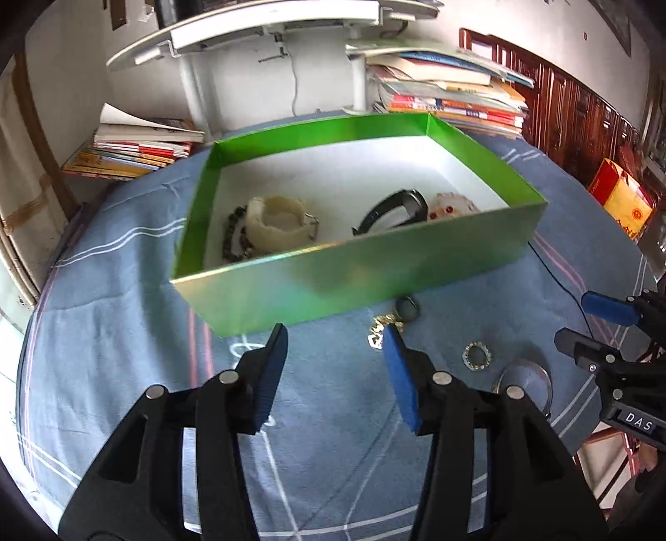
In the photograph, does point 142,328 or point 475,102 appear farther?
point 475,102

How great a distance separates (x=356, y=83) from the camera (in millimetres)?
443

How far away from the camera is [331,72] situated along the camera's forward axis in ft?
1.535

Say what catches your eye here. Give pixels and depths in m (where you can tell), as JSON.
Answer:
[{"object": "pink-and-red bead bracelet", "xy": [451, 205]}, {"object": "round metal bangle", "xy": [524, 382]}, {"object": "white shelf stand", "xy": [200, 91], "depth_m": 0.375}, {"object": "black watch", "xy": [396, 210], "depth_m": 0.254}, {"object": "dark ring", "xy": [407, 308]}, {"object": "green box", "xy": [362, 274], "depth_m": 0.153}]

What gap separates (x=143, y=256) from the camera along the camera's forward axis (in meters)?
0.236

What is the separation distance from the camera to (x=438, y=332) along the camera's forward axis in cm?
17.0

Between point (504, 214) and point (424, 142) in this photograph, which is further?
point (424, 142)

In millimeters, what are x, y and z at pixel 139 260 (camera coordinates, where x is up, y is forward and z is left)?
(4, 231, 220)

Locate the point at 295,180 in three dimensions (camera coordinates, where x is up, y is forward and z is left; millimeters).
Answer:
(104, 305, 47)

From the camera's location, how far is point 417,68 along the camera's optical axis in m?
0.287

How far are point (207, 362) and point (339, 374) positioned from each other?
0.096 metres

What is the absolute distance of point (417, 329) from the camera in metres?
0.174

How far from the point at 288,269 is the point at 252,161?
0.663ft

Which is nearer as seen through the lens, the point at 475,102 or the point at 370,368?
the point at 370,368

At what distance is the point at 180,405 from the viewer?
0.216 feet

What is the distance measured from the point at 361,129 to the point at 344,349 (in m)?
0.249

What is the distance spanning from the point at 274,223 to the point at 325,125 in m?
0.130

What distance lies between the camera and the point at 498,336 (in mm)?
161
